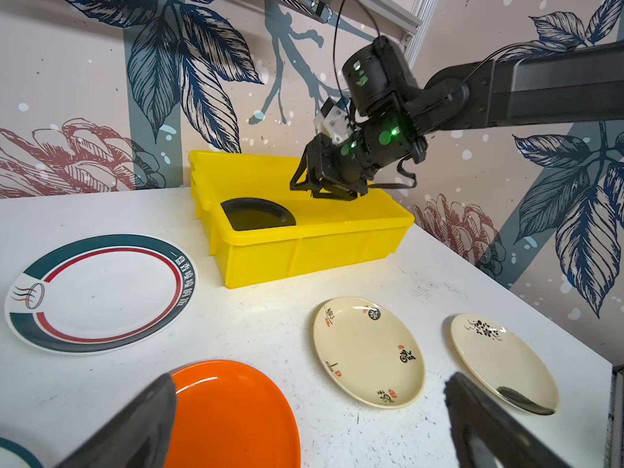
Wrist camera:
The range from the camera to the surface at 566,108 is 234 mm.
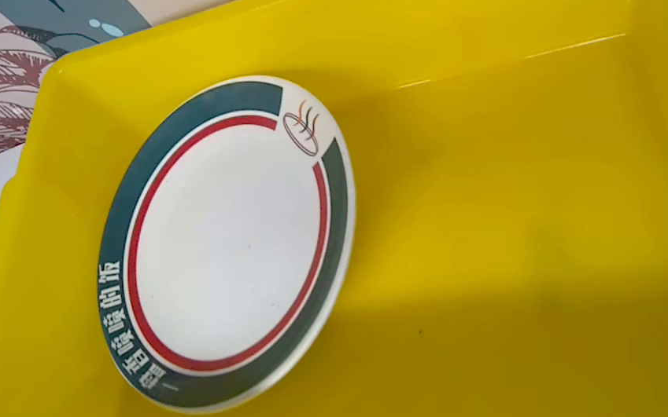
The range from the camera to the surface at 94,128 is 341 mm.
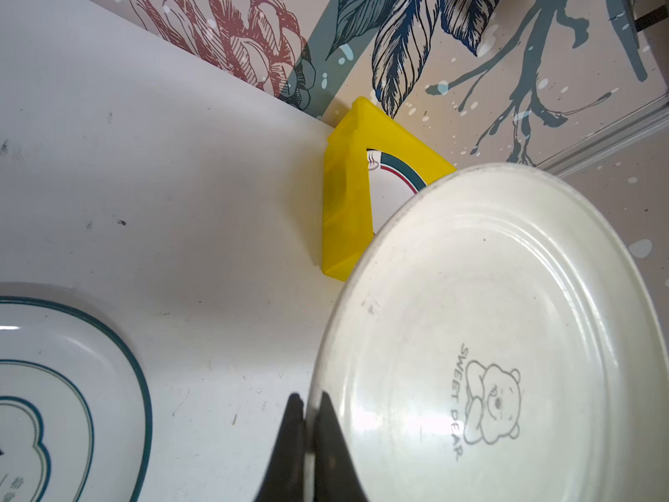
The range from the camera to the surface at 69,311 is 181 mm.
